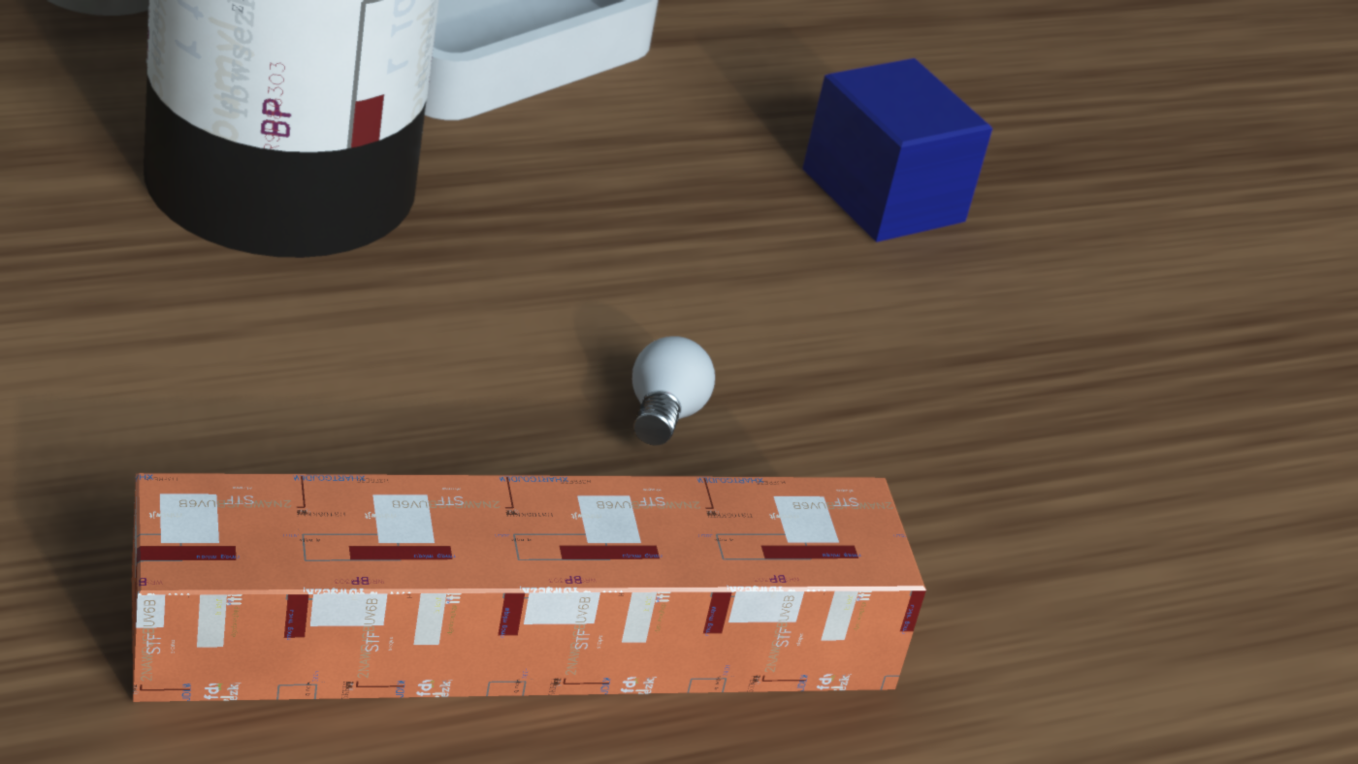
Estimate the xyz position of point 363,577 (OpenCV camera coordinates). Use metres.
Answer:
(-0.078, 0.048, 0.602)

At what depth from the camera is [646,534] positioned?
24.89 inches

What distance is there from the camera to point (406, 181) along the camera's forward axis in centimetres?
78.0

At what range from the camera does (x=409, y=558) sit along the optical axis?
61.0 cm

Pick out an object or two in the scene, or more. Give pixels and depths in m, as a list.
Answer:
- bulb (669, 386): 0.714 m
- block (896, 148): 0.802 m

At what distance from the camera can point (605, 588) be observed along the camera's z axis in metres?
0.614

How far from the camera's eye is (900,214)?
82.1cm

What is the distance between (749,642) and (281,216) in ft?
0.720

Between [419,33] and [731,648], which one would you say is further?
[419,33]

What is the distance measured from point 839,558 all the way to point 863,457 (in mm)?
100

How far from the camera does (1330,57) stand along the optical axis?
98.4cm

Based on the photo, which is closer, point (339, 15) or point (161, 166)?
point (339, 15)

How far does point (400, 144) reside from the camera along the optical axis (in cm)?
76.3

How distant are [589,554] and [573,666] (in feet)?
0.100

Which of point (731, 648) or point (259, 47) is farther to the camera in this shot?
point (259, 47)

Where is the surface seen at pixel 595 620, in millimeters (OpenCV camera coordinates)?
(-21, 60, 619)

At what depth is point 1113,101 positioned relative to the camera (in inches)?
36.51

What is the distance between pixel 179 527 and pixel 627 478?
0.119 meters
